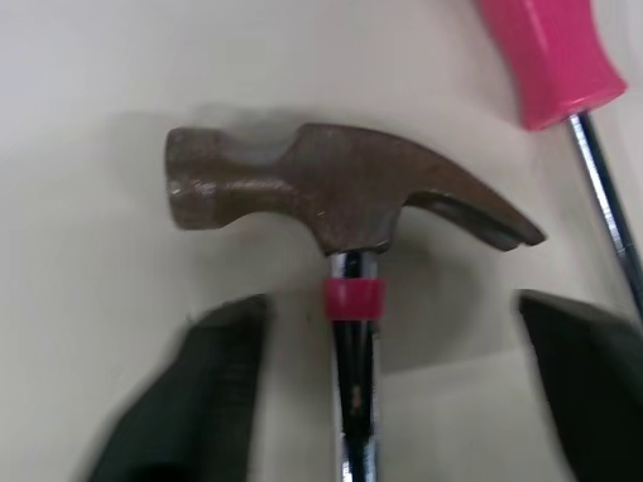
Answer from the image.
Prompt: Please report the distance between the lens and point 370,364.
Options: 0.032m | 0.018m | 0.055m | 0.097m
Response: 0.097m

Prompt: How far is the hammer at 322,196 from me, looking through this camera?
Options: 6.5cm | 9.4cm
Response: 9.4cm

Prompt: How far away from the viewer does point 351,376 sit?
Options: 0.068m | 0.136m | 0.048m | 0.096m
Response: 0.096m

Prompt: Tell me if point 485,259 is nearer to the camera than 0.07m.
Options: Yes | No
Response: No

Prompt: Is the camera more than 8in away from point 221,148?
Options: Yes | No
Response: No

